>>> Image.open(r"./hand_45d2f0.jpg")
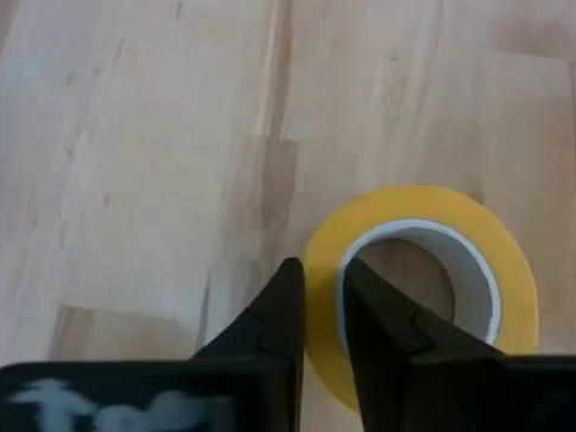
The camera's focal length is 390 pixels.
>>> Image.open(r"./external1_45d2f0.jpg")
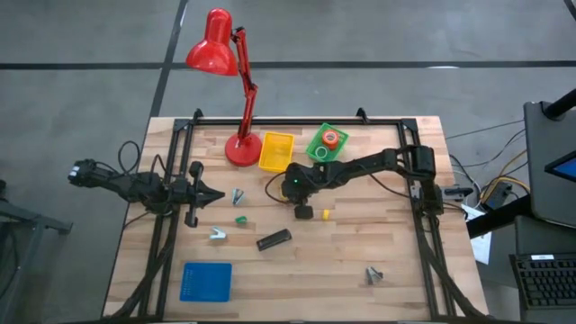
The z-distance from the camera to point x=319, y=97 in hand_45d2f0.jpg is 0.136m.
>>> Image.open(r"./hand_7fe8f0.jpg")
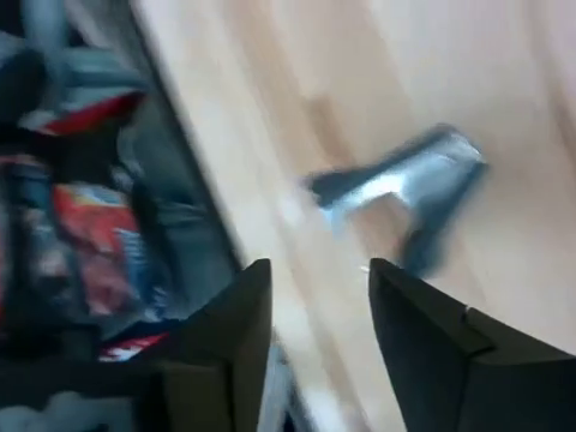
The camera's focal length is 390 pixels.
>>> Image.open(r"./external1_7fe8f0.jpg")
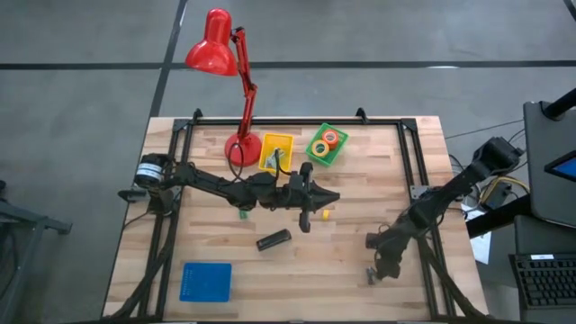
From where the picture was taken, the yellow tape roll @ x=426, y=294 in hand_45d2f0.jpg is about 0.123m away.
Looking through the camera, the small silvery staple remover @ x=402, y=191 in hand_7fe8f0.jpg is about 0.130m away.
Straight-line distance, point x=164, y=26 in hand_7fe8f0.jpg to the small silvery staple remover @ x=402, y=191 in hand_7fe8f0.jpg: 0.172m.
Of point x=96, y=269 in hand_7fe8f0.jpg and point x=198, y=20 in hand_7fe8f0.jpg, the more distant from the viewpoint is point x=96, y=269 in hand_7fe8f0.jpg.
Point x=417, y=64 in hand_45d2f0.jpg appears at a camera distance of 0.140m.
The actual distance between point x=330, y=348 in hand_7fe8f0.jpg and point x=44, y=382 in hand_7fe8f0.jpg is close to 0.188m.
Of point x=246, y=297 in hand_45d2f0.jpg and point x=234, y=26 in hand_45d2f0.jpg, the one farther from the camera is point x=234, y=26 in hand_45d2f0.jpg.
